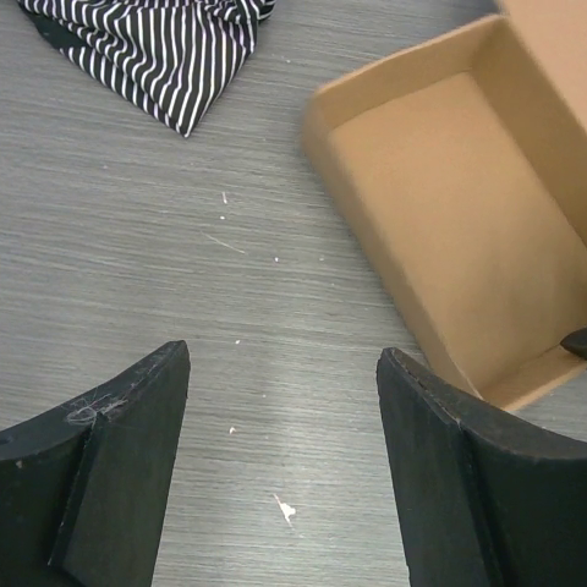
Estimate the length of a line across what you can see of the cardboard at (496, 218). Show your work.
Physical span ≈ 26.5 cm
Endpoints: (398, 53), (585, 366)
Span in pixels = √((585 - 398)² + (366 - 53)²) = 365 px
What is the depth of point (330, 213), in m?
0.399
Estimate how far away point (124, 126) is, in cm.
40.0
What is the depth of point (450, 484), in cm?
8.4
